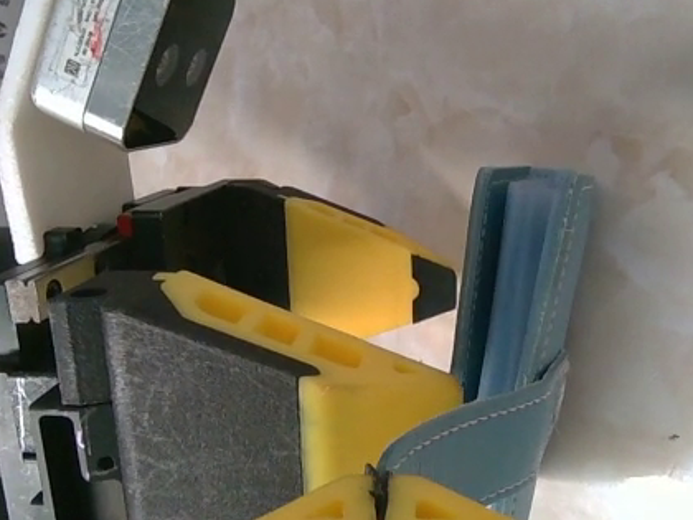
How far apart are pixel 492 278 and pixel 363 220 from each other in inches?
2.94

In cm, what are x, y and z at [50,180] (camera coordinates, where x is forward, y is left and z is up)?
(15.7, 7.0, 1.9)

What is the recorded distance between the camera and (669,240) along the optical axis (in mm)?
177

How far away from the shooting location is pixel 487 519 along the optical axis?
75 mm

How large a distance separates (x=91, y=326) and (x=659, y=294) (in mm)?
148

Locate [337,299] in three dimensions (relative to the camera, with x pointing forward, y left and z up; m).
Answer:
(0.220, 0.003, -0.013)

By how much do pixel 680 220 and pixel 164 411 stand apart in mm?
143

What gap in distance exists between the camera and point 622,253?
0.188 m

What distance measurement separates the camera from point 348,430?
0.112 metres

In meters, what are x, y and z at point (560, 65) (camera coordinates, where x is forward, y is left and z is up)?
(0.201, -0.067, 0.061)

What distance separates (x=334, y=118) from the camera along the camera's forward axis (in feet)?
0.938

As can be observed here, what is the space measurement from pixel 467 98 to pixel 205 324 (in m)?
0.148

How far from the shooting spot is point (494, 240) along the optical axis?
0.493ft

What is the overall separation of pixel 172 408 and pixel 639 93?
0.499 ft

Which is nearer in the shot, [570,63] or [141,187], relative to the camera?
[570,63]

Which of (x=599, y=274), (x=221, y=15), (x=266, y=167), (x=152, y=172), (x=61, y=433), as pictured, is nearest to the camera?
(x=61, y=433)

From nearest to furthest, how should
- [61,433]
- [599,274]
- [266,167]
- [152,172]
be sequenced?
[61,433] < [599,274] < [266,167] < [152,172]

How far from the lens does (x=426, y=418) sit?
0.409ft

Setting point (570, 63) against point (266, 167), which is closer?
point (570, 63)

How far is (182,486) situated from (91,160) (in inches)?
3.61

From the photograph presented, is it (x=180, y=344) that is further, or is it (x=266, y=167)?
(x=266, y=167)

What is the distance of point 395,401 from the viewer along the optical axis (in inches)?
4.63

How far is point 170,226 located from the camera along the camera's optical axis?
0.581ft
